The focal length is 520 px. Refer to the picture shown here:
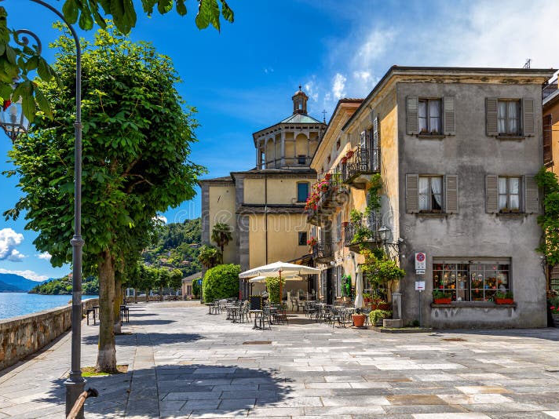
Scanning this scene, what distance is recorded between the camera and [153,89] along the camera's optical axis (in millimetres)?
11268

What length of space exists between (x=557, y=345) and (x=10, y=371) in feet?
46.4

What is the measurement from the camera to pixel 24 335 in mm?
14757

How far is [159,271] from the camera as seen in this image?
257 ft

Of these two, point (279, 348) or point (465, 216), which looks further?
point (465, 216)

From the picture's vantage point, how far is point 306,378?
399 inches

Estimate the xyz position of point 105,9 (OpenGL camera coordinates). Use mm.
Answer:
(-1135, 1305, -3452)

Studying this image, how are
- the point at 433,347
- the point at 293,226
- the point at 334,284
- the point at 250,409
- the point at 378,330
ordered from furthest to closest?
the point at 293,226 → the point at 334,284 → the point at 378,330 → the point at 433,347 → the point at 250,409

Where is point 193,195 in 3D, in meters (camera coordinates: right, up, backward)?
(-1.91, 0.31, -11.69)

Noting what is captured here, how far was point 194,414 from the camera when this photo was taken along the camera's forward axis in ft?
25.1

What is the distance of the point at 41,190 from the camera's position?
1008 cm

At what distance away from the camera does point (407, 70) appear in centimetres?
2001

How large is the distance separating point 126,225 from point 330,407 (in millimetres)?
6123

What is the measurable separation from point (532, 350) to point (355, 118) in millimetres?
14561

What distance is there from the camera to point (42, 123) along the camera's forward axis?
995 cm

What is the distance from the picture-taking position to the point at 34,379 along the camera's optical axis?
1082 centimetres

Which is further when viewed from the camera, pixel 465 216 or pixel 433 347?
pixel 465 216

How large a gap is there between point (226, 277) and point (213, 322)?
17.6m

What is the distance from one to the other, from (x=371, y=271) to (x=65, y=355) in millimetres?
11118

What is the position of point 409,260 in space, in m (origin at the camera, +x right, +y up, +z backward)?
(4.94, -1.93, -19.80)

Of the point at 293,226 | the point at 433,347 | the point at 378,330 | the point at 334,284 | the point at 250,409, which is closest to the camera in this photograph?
the point at 250,409

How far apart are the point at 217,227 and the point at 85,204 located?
40193 mm
